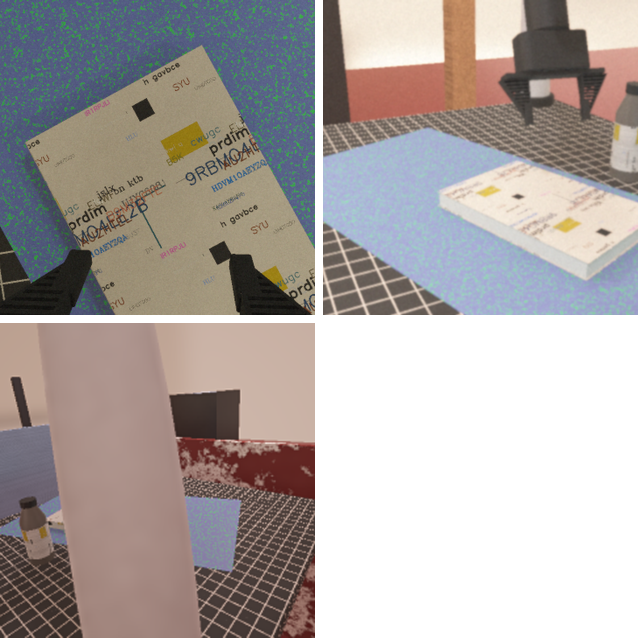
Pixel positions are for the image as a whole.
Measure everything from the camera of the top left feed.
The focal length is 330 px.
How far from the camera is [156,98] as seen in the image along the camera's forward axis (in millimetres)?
239

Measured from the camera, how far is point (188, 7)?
10.18 inches

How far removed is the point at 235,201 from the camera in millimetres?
232

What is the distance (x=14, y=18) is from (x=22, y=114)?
7.8 centimetres

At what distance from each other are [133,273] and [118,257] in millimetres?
16

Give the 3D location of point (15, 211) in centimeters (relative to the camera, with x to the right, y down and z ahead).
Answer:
(-11.3, 4.3, 26.8)

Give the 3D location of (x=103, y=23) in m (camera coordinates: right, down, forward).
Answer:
(-0.043, -0.107, 0.265)

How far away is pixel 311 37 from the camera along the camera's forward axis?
0.816 feet

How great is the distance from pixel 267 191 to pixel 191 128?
0.071m

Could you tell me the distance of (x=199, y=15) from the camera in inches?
10.14

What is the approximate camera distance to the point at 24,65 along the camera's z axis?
27.0 cm

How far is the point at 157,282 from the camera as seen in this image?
23.6 cm

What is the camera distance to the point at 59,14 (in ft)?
0.880

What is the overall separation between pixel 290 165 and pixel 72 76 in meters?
0.186
